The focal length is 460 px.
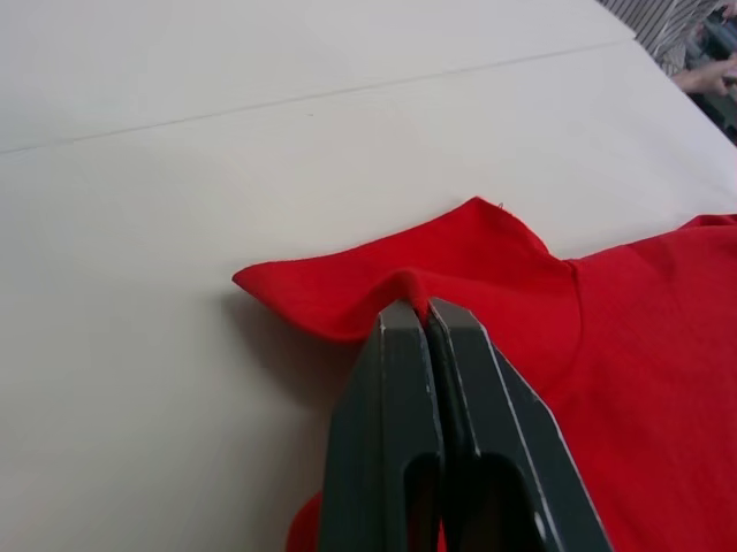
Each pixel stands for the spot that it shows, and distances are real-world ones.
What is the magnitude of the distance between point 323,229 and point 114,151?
2.75 inches

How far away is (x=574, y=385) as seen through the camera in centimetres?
14.3

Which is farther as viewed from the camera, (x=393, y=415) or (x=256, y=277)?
(x=256, y=277)

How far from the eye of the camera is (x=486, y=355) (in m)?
0.068

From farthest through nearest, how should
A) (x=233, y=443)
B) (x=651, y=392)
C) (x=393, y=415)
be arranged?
(x=651, y=392), (x=233, y=443), (x=393, y=415)

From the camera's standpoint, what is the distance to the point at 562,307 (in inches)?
6.37

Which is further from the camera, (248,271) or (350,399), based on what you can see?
(248,271)

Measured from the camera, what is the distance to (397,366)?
66mm

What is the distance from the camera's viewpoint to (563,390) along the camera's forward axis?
0.459 ft

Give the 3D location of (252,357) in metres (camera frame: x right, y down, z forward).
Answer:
(-0.031, 0.022, 0.120)

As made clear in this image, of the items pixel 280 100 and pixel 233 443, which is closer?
pixel 233 443

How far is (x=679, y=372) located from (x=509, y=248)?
76 mm

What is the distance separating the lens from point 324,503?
2.12 inches

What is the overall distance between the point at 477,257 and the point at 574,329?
0.137 feet

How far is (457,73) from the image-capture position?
0.259m

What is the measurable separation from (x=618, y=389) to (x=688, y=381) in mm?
35

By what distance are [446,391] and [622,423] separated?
103mm

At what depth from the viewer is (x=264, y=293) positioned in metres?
0.123

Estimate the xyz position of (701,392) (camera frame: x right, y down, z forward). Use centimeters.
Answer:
(11.8, 4.2, 15.9)

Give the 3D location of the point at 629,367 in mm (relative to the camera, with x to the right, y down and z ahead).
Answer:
(90, 32, 155)

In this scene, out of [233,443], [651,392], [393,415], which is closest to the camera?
[393,415]

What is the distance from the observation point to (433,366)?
70 millimetres

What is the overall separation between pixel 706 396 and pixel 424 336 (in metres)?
0.144
